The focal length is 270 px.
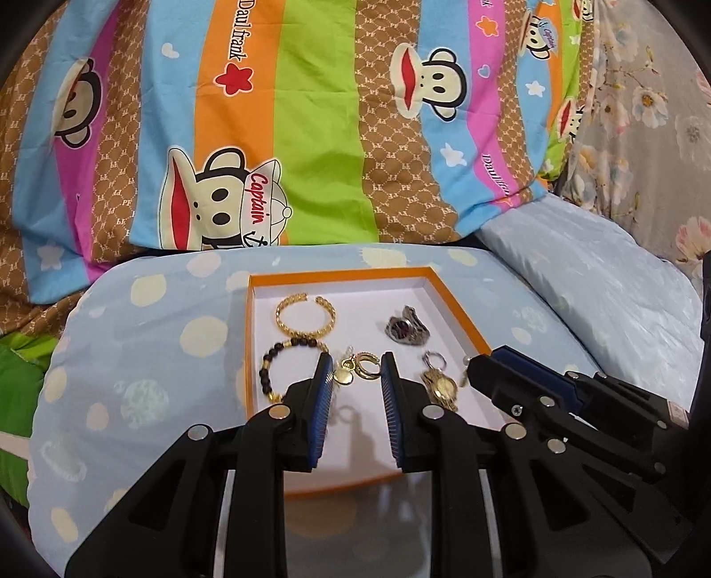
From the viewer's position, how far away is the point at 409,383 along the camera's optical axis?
9.7 centimetres

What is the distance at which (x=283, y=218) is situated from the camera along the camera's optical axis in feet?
1.355

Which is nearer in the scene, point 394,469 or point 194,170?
point 394,469

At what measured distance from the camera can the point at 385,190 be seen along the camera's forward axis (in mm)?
458

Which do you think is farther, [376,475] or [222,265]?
[222,265]

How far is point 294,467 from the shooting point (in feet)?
0.218

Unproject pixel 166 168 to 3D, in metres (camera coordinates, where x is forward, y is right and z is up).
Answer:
(0.319, -0.290, 0.185)

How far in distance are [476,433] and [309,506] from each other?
5.40 inches

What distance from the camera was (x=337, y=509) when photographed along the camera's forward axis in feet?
0.451

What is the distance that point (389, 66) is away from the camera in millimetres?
412

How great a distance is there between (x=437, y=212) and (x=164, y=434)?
0.470m

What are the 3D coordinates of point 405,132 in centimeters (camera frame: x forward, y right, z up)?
(45.6, 9.7, 29.7)

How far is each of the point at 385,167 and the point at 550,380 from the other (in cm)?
42.7

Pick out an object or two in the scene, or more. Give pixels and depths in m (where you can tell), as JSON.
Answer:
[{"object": "silver ring", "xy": [431, 358]}, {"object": "pendant", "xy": [358, 367]}, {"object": "silver watch", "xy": [407, 329], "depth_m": 0.258}, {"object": "dark bead bracelet", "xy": [285, 360]}, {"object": "orange-rimmed white tray", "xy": [458, 307], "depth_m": 0.272}, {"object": "pale blue pillow", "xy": [600, 289]}]

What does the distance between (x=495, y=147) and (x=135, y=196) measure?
2.553ft

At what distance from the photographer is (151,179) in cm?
31.9

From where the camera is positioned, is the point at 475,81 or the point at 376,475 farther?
the point at 475,81

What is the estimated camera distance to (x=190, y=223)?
35.5 centimetres
